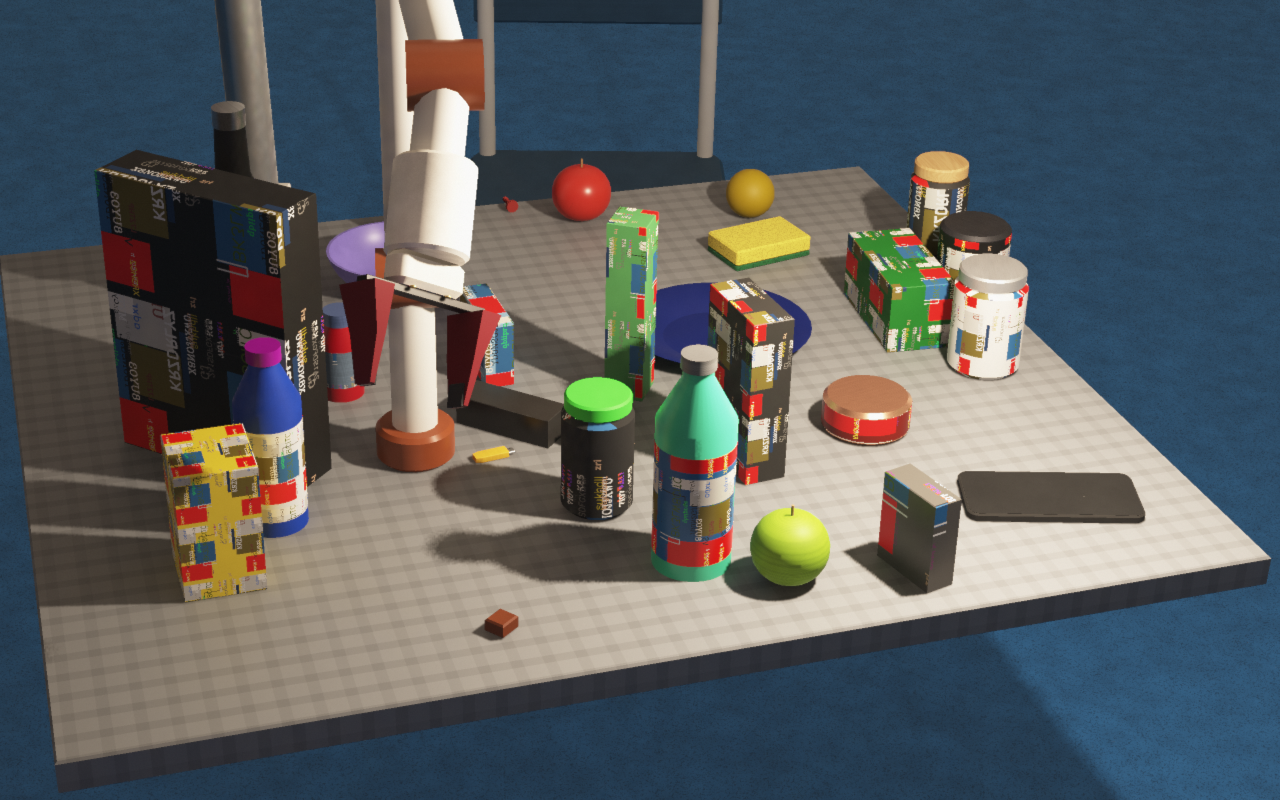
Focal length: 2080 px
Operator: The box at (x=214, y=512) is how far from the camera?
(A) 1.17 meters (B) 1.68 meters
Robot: B
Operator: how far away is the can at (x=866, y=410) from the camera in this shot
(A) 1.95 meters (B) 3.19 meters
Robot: A
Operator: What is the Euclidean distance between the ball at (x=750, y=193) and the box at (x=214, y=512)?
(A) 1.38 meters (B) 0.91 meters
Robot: B
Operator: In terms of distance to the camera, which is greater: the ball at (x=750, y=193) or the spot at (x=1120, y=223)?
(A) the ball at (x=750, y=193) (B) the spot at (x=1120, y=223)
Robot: B
